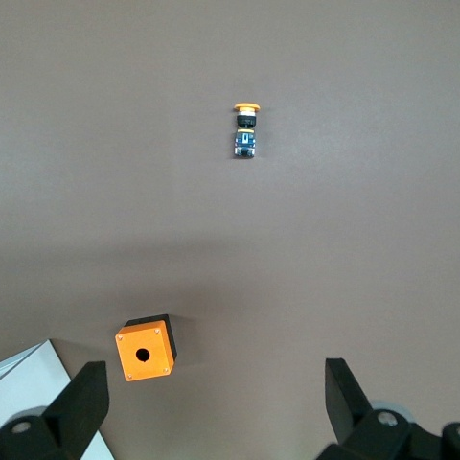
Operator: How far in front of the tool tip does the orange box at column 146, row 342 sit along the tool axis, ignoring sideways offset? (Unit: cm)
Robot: 38.5
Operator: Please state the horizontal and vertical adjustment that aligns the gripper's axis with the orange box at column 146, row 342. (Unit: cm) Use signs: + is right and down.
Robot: (-13.0, 15.5)
